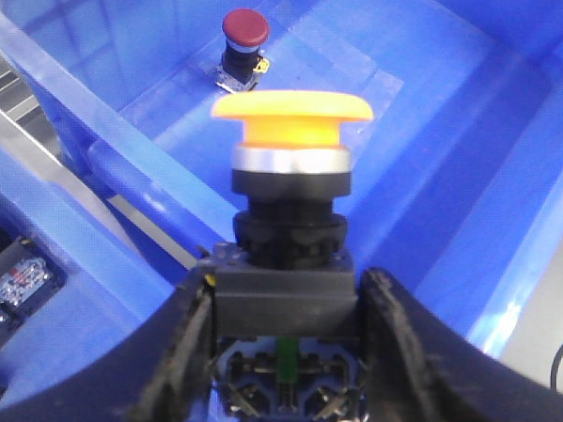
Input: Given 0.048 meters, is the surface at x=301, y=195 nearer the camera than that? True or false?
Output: False.
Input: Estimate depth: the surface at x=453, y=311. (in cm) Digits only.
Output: 26
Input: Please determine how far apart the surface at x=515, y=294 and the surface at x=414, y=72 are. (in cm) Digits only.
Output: 32
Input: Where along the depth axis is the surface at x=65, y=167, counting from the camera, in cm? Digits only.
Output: 37
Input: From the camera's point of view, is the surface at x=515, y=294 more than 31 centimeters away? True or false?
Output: False.
